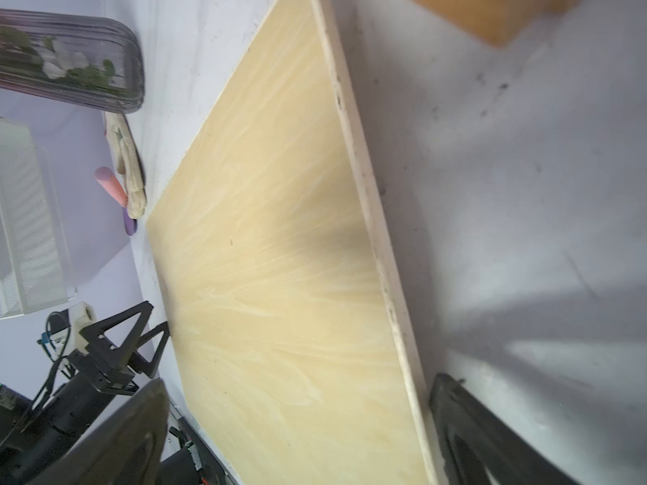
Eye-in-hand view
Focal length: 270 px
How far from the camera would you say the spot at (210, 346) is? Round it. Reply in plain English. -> 0.30 m.
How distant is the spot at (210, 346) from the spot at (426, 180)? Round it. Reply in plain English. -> About 0.28 m.
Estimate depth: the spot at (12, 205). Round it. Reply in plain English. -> Roughly 0.41 m from the viewpoint.
